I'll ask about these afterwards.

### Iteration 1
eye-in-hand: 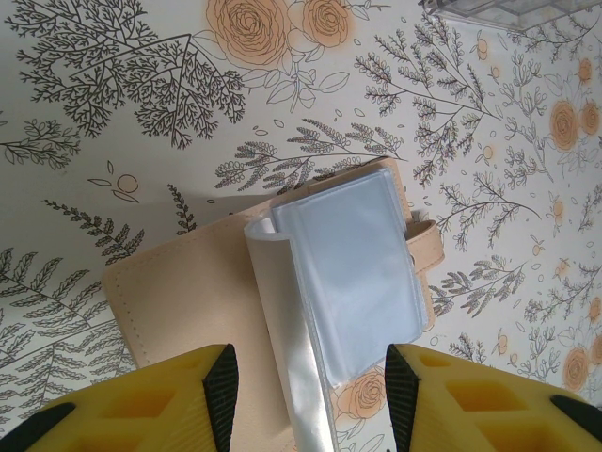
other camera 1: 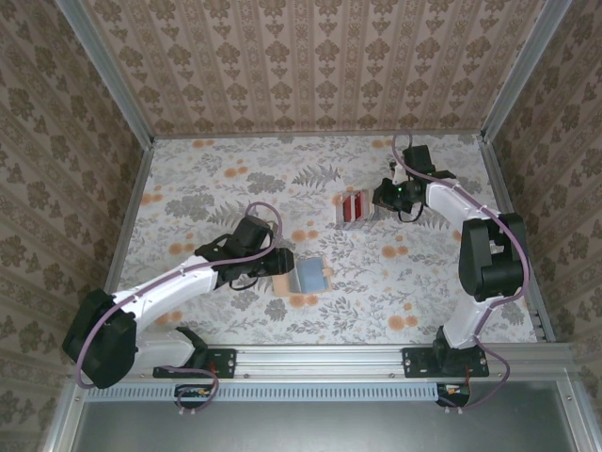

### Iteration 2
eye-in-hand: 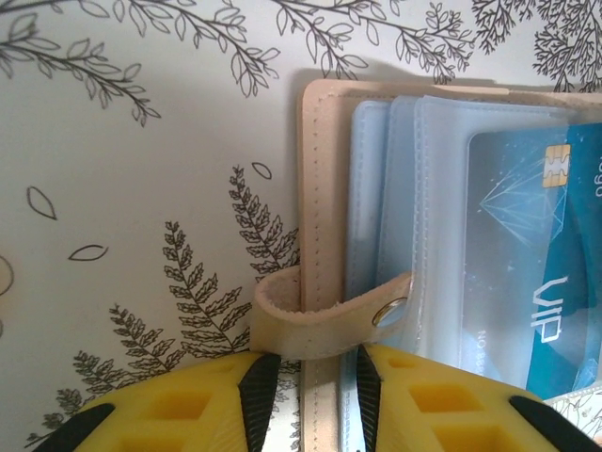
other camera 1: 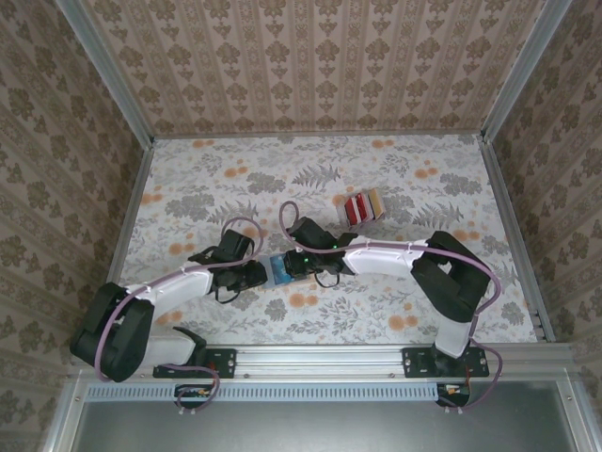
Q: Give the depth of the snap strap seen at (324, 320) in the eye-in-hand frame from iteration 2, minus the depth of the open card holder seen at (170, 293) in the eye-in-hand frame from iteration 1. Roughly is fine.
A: -5 cm.
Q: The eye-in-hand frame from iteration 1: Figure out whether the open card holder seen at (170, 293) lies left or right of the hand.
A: Left.
